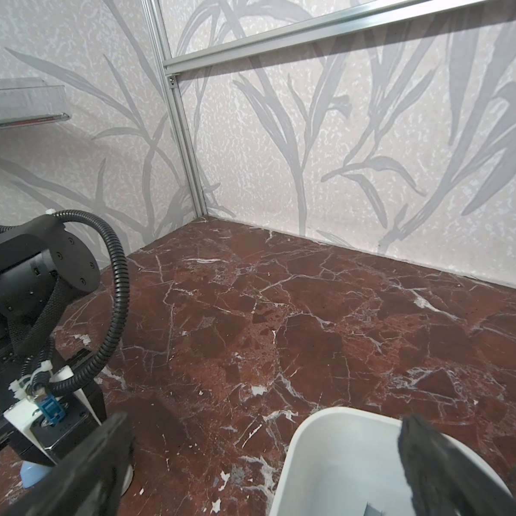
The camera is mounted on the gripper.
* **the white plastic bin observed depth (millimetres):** 289
